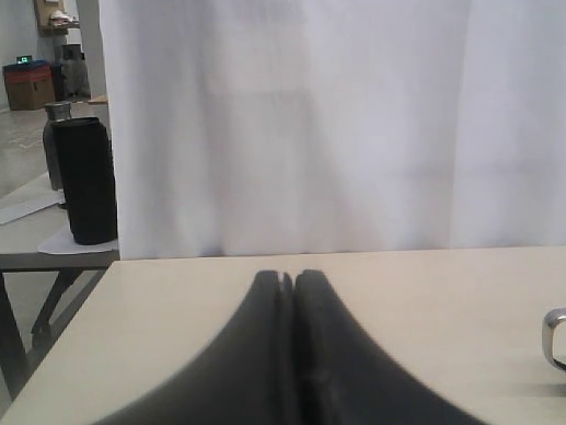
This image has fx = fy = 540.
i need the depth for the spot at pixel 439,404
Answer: 6.7 centimeters
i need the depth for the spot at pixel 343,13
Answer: 61.9 centimeters
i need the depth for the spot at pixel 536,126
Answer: 65.3 centimeters
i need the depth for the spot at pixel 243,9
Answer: 62.2 centimeters
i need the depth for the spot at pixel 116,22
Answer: 63.1 centimeters
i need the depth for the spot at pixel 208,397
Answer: 6.8 centimeters
